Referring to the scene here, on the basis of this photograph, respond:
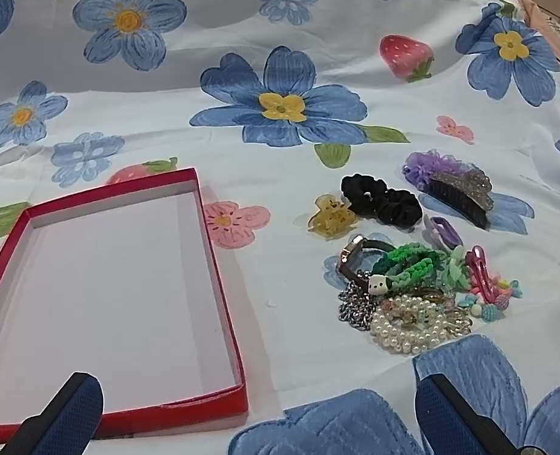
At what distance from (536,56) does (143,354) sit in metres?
0.876

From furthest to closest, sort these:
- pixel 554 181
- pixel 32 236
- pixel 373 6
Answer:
pixel 373 6, pixel 554 181, pixel 32 236

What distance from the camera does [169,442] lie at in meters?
0.157

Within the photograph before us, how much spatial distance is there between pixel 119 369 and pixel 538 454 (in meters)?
0.240

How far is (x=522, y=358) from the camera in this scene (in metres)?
0.223

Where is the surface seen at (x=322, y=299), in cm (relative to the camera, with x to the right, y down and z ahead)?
(3.3, 5.6, 28.8)

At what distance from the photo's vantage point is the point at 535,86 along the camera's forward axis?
0.602 m

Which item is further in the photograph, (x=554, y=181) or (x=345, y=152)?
(x=554, y=181)

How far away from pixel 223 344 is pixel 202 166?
10.26 inches

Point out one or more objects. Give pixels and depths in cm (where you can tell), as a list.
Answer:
- black scrunchie (379, 200): 37.9 cm
- purple scrunchie (431, 166): 44.9 cm
- green braided band (416, 271)
- shallow red box (110, 306): 27.4 cm
- pearl string (405, 325)

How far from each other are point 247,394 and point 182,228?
0.651ft

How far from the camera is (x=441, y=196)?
431 mm

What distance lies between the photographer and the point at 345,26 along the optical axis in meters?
0.625

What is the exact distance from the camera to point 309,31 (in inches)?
24.23

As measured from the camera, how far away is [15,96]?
49.2 cm

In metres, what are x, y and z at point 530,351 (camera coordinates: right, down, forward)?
(0.194, 0.088, 0.228)

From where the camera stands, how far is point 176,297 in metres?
0.281
